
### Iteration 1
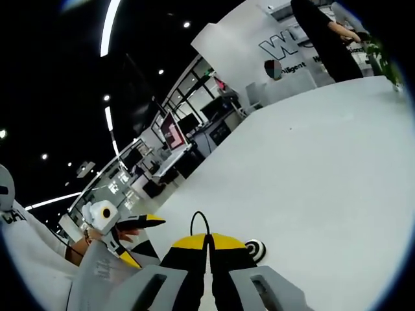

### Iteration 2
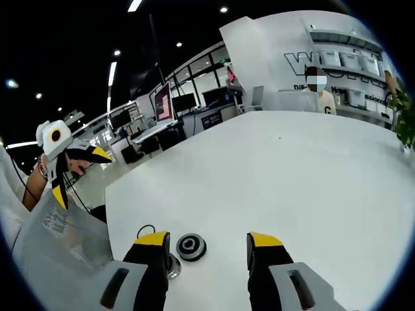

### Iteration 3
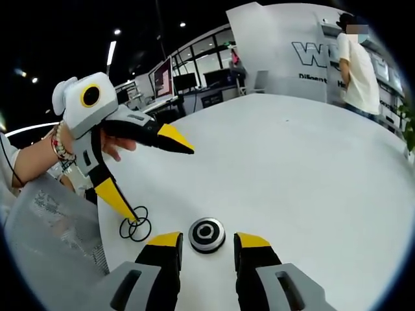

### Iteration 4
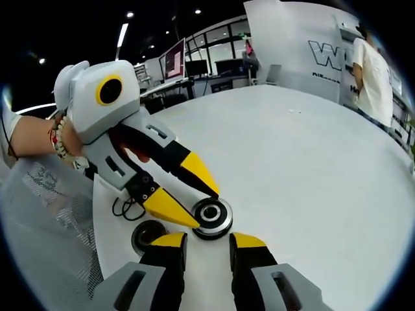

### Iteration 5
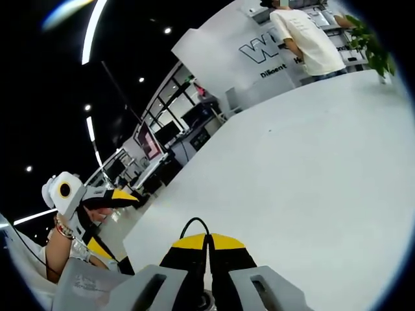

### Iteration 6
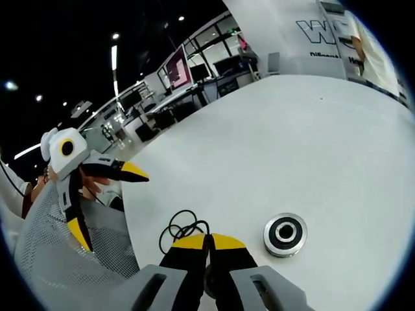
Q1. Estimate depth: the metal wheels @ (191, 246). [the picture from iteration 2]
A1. 0.164 meters.

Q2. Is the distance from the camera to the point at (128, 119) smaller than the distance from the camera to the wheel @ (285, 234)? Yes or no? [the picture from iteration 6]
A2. No.

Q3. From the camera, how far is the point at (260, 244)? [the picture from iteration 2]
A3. 0.076 meters.

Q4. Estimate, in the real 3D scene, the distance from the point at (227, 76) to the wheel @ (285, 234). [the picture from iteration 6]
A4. 2.304 meters.

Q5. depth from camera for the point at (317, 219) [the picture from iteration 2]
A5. 0.152 meters.

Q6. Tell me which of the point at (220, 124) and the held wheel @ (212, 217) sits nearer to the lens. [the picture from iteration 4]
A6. The held wheel @ (212, 217).

